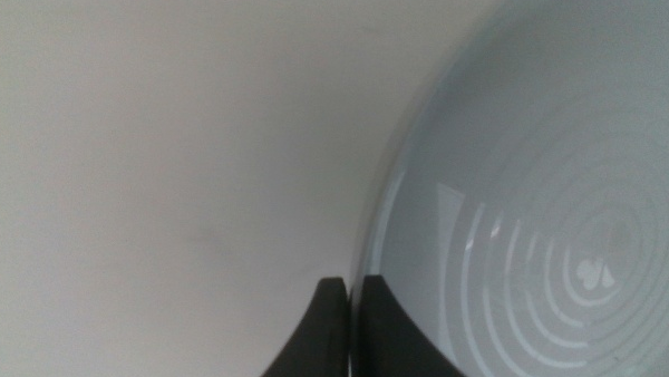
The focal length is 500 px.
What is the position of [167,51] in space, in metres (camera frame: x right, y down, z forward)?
(-0.063, -0.052, 0.194)

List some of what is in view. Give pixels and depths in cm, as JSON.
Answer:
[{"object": "grey bowl", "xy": [541, 211], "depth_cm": 13.5}]

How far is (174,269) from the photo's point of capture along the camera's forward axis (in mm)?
197

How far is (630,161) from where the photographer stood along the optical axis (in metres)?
0.138

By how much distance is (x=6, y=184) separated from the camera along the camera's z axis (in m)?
0.185

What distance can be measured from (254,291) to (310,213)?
3.8 centimetres

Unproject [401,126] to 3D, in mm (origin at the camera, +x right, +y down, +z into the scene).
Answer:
(28, -26, 213)

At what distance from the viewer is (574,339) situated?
147 millimetres

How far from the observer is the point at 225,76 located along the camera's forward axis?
0.650 feet

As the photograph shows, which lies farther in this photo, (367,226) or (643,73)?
(367,226)

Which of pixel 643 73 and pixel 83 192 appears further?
pixel 83 192

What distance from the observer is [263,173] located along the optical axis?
0.202 meters

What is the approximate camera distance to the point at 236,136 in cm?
20.0

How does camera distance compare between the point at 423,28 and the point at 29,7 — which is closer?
the point at 29,7

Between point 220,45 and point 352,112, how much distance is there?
0.058 metres

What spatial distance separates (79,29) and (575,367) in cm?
20.2

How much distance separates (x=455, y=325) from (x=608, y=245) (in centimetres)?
5.0

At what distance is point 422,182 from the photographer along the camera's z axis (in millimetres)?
126
